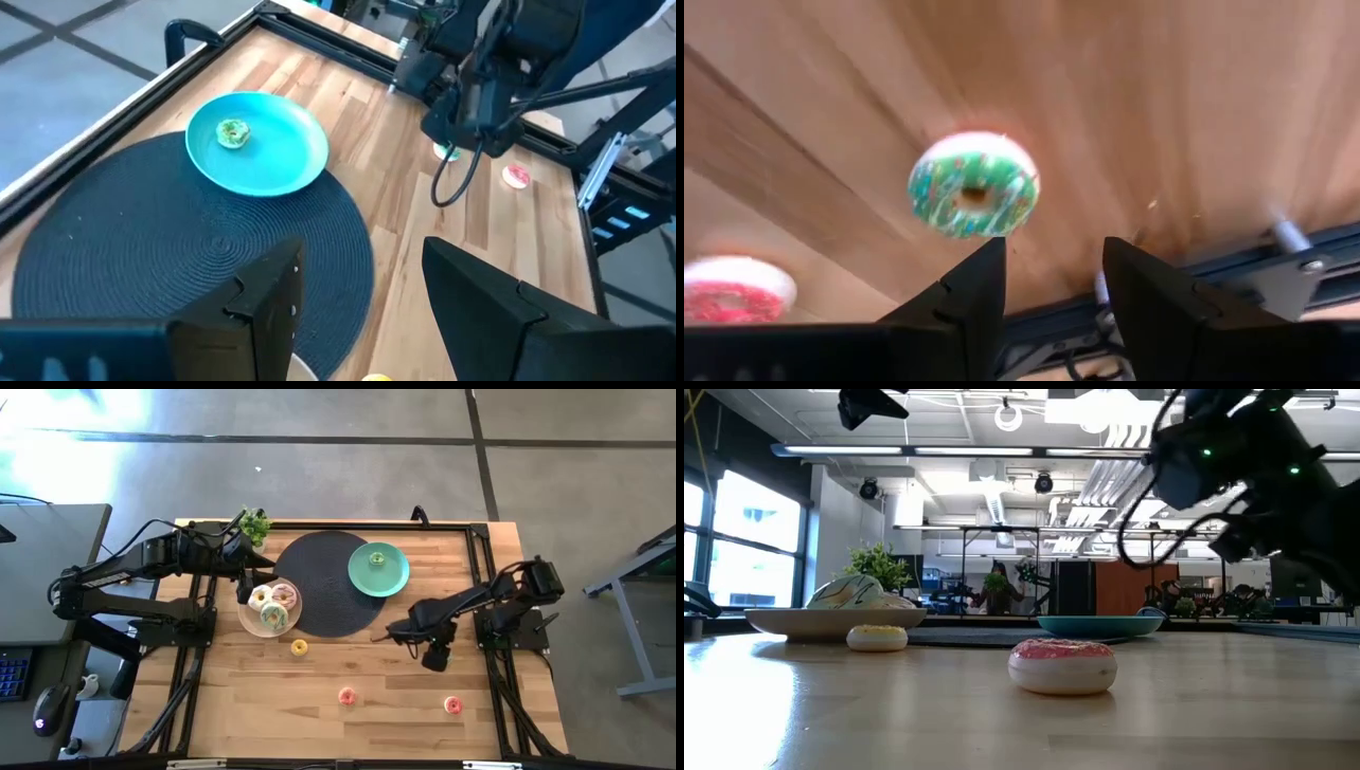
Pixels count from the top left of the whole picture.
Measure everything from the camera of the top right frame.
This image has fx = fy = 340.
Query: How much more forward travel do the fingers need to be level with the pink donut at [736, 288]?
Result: 4.4 centimeters
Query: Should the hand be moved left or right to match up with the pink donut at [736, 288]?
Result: Left
